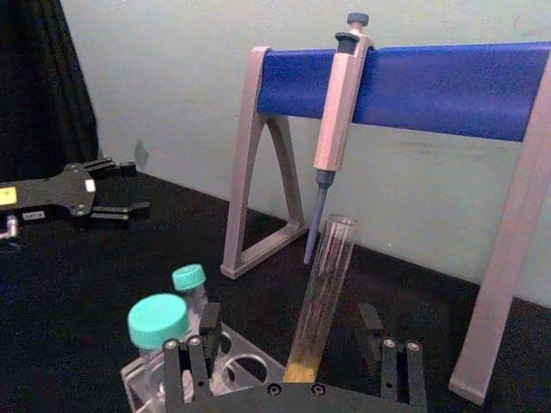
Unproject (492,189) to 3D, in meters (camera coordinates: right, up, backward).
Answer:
(0.245, 0.019, -0.376)

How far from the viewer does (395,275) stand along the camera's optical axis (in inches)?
17.00

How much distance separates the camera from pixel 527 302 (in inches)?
14.93

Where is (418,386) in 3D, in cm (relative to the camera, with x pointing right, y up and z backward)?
(5.1, -6.3, -11.8)

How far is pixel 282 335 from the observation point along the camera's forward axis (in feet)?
1.13

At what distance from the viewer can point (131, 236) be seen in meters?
0.54

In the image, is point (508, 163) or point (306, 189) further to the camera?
point (306, 189)

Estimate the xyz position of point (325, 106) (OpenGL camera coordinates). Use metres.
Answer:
(0.046, 0.089, -0.300)

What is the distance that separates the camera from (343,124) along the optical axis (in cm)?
30.2

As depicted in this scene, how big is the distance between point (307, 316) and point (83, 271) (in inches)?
15.10

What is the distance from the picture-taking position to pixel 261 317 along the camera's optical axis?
0.37m

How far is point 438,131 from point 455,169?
0.474 ft

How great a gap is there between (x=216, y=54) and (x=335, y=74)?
1.120ft

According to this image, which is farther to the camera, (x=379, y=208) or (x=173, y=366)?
(x=379, y=208)

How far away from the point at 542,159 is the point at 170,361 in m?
0.26

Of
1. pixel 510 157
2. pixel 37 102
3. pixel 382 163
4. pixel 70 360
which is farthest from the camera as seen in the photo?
pixel 37 102

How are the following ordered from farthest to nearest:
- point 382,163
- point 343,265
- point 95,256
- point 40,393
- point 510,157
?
1. point 95,256
2. point 382,163
3. point 510,157
4. point 40,393
5. point 343,265

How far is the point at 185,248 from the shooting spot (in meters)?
0.51

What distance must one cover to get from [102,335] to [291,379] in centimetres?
24.3

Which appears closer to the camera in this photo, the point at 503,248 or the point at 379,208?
the point at 503,248

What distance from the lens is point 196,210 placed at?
0.63 metres

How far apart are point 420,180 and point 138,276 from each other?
1.252ft

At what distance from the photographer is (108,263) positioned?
0.47m
